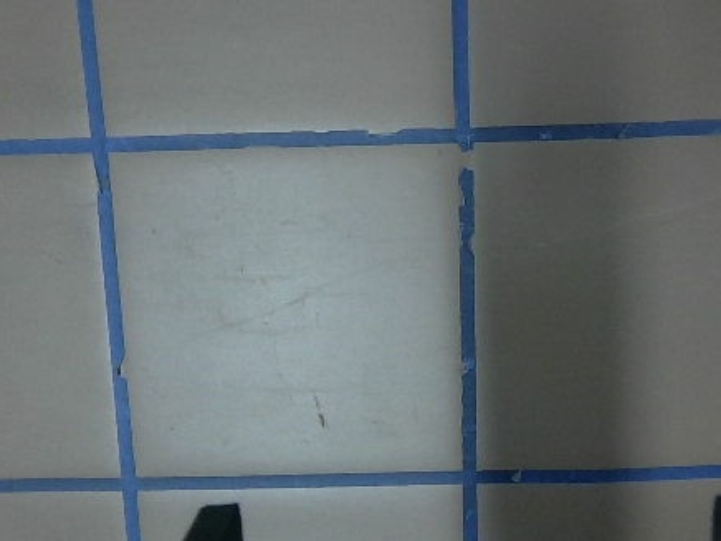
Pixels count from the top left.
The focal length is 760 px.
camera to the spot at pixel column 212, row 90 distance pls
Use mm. It's about 499mm away.
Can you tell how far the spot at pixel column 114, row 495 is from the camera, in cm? The spot at pixel column 114, row 495 sits about 56.7cm away.
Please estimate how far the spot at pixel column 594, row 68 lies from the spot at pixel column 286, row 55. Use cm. Looks like 19.8cm.
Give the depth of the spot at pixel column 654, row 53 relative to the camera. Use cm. 47.1cm from the camera.
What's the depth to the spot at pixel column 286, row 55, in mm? Roughly 491mm.
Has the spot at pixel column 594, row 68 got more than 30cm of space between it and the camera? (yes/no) yes
